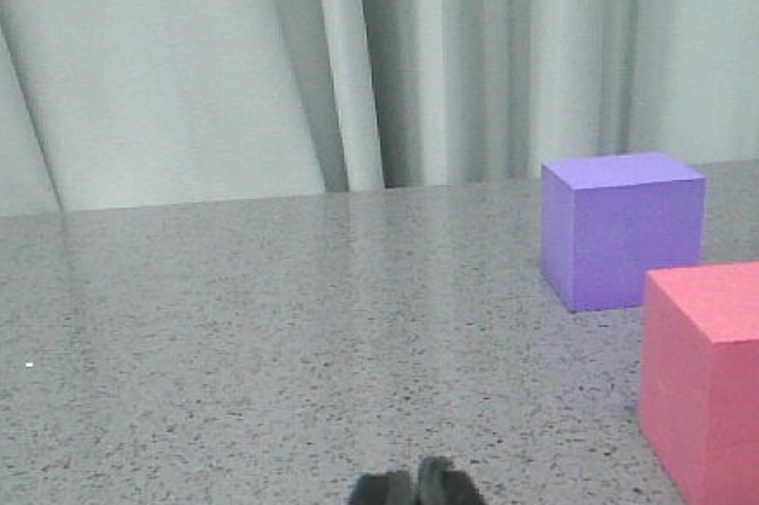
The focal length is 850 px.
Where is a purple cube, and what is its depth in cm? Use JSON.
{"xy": [619, 215], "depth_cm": 38.4}
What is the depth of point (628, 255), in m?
0.39
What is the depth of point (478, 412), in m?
0.32
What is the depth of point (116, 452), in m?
0.31
